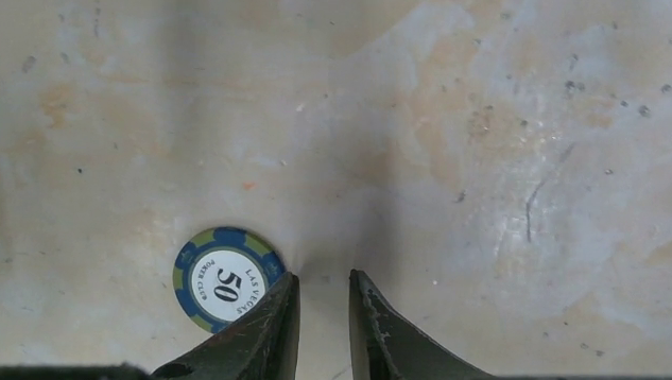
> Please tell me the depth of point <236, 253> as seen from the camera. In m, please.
about 0.153 meters
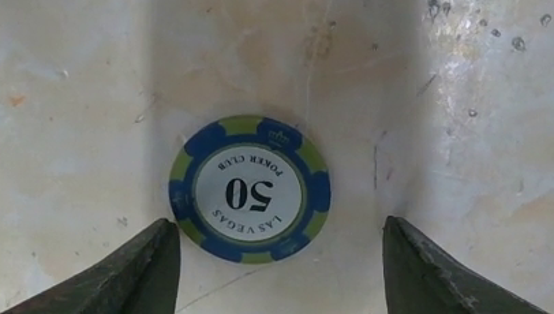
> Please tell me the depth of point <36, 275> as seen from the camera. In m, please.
about 0.162 meters
